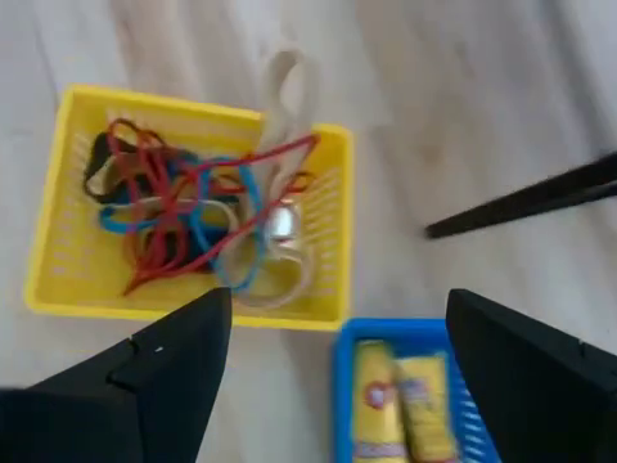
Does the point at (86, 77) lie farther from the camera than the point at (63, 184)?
yes
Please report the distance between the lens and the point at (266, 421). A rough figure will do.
~253 millimeters
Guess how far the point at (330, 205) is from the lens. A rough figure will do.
~247 millimeters
